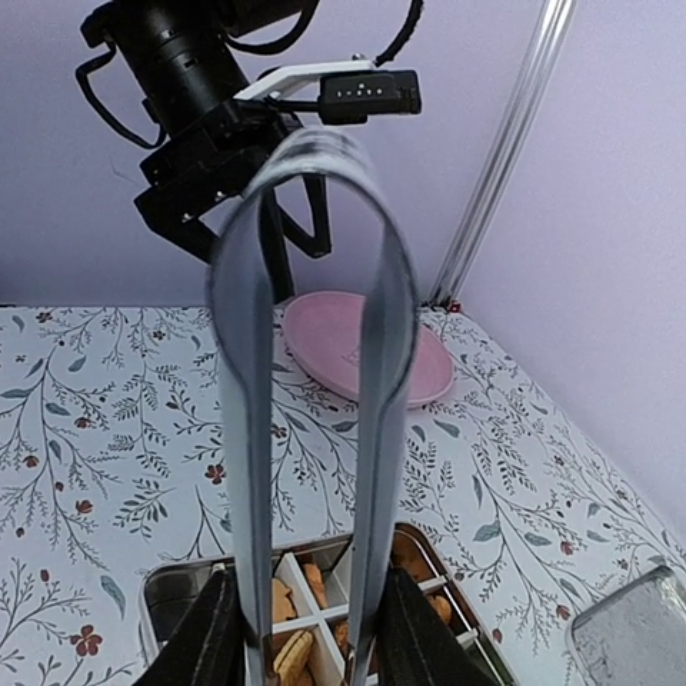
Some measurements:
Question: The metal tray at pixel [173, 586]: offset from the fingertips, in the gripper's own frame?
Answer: 7.1 centimetres left, 13.4 centimetres down and 9.4 centimetres forward

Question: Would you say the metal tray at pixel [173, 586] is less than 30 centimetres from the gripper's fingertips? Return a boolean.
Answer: True

